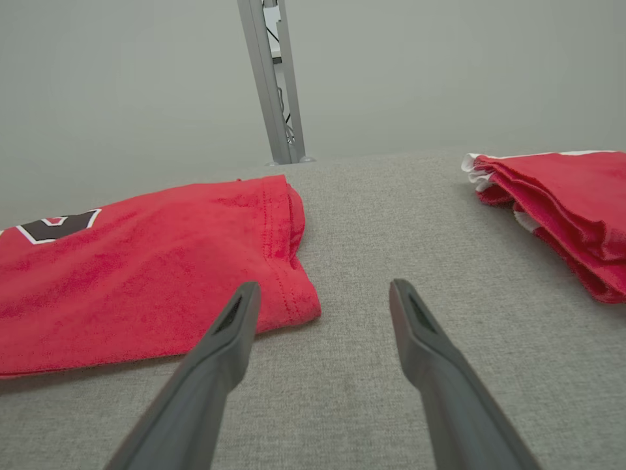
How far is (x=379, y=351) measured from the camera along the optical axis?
160mm

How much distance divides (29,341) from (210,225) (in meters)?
0.11

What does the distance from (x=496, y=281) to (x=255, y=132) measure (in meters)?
0.56

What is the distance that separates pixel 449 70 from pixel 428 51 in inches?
2.00

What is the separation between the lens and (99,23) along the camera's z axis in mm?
536

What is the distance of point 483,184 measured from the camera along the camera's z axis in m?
0.25

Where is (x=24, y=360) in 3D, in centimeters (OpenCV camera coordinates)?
(-15.0, 6.5, 16.0)

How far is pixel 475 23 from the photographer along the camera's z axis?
528 millimetres

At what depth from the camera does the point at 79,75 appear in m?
0.58

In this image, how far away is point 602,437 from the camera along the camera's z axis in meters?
0.12

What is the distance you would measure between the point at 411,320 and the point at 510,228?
0.18 metres

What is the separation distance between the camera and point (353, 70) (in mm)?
581

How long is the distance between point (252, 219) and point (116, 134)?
583 mm

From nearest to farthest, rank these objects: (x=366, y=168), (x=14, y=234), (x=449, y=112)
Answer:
(x=14, y=234), (x=366, y=168), (x=449, y=112)

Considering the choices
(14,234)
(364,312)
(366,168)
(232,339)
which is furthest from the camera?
(366,168)

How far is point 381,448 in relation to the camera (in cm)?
12.7

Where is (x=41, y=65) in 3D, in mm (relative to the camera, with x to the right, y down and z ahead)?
(-473, -295, 571)

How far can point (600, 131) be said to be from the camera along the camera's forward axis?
2.031ft

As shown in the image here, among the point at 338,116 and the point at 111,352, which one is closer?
the point at 111,352

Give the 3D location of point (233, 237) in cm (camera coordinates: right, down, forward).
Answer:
(-4.7, 0.2, 19.0)

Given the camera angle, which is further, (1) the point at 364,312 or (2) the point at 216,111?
(2) the point at 216,111

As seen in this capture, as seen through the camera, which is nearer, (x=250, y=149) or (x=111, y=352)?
(x=111, y=352)

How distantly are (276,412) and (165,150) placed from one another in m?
0.64
